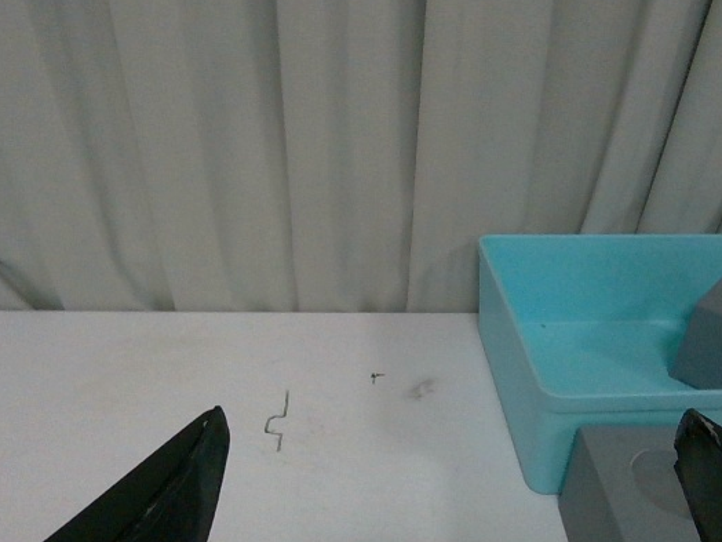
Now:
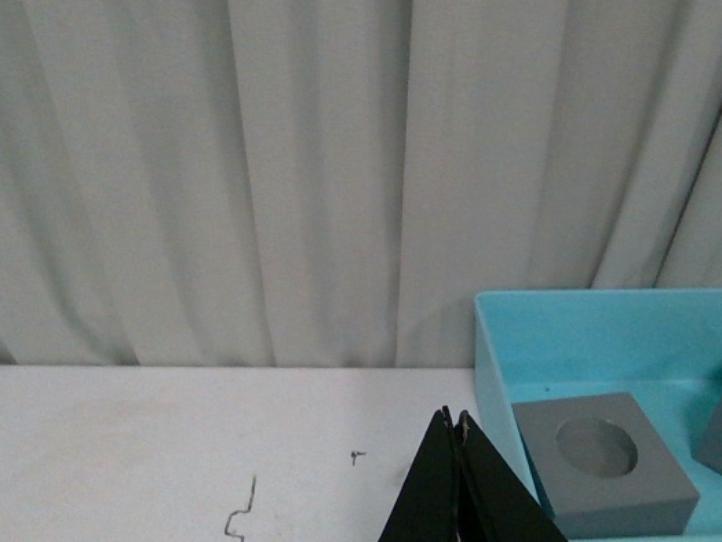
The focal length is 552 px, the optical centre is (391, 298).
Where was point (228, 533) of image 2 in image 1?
[267, 431]
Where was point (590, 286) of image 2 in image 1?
[579, 233]
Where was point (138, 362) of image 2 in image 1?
[175, 307]
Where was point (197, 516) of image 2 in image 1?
[240, 420]
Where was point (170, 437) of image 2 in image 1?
[210, 364]
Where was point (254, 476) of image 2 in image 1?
[287, 391]
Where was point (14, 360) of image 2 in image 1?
[62, 306]
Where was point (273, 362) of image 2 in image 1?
[297, 306]
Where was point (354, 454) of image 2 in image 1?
[374, 375]
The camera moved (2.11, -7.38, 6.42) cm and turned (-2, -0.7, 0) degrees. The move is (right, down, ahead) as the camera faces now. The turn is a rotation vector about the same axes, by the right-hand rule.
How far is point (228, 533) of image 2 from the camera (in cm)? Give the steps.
Same point in image 1: (267, 431)
Lens distortion: small
Without the rotation = (267, 431) rotated by (2, 0.7, 0) degrees = (275, 410)
Disparity in y = 410 - 533 = -123 px
Pixels from centre = 410 - 298 = 112 px
Depth = (focal length * move down - pixels from centre * move ahead) / disparity = (552 * (-7.38) - 112 * 6.42) / (-123) = (-4073.76 - 719.04) / (-123) = -4792.8 / (-123) = 39.0 cm
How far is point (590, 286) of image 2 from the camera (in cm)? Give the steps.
Same point in image 1: (579, 233)
Lens distortion: small
Without the rotation = (579, 233) rotated by (2, 0.7, 0) degrees = (587, 213)
Disparity in y = 213 - 286 = -73 px
Pixels from centre = 213 - 298 = -85 px
Depth = (focal length * move down - pixels from centre * move ahead) / disparity = (552 * (-7.38) - (-85) * 6.42) / (-73) = (-4073.76 - (-545.7)) / (-73) = -3528.06 / (-73) = 48.3 cm
